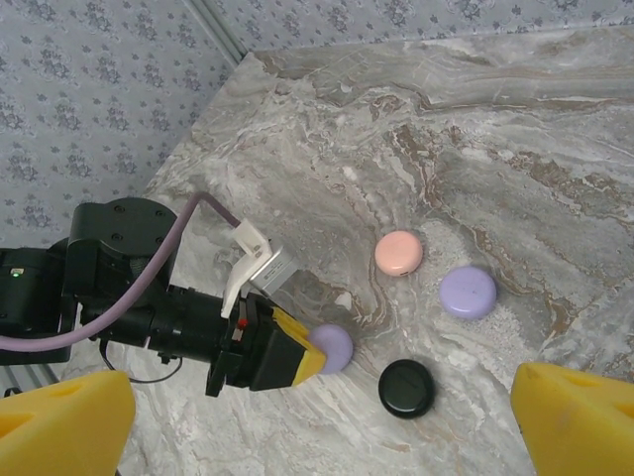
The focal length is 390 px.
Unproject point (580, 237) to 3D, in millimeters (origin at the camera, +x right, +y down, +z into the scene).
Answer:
(231, -1, 339)

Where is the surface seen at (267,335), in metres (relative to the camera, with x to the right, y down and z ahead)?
(-0.042, 0.081, 0.321)

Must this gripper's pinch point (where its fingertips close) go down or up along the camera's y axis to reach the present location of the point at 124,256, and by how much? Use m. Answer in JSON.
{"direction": "up", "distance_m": 0.024}

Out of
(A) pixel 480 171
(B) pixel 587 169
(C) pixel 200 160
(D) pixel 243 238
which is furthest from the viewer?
(C) pixel 200 160

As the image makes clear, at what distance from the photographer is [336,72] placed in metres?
0.648

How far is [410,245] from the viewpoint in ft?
1.295

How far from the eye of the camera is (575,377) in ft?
0.265

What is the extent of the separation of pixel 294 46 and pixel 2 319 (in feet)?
2.368

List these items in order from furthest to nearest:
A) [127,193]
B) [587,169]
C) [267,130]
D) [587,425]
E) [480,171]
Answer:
[127,193] → [267,130] → [480,171] → [587,169] → [587,425]

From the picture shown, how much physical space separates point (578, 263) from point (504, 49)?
31.4 centimetres

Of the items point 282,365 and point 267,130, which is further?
point 267,130

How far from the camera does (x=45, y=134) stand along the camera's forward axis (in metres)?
0.669

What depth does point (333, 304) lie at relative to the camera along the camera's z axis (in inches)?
16.64

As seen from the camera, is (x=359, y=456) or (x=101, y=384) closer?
(x=101, y=384)

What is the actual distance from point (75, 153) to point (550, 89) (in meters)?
0.764

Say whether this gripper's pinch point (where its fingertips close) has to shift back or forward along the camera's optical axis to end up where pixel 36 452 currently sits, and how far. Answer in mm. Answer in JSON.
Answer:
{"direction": "back", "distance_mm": 29}

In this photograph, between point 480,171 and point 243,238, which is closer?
point 243,238

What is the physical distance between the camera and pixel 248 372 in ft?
1.045

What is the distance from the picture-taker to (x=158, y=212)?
0.917 feet

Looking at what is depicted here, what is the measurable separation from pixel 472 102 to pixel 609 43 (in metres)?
0.151

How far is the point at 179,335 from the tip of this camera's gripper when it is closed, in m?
0.226

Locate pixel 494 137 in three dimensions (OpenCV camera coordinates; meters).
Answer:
(0.199, -0.114, 0.435)

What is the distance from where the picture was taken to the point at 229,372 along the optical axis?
29.9cm

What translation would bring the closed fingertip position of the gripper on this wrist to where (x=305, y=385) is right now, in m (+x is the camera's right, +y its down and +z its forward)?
(-0.014, 0.113, 0.297)

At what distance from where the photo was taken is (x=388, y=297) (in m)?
0.397

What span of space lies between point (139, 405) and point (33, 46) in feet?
1.955

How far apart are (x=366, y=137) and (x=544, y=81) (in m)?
0.219
